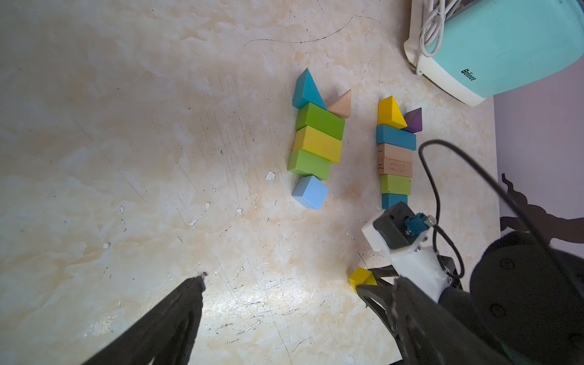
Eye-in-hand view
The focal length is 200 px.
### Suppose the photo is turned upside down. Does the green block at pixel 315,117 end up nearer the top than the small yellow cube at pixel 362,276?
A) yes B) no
B

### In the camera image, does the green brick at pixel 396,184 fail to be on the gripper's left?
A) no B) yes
B

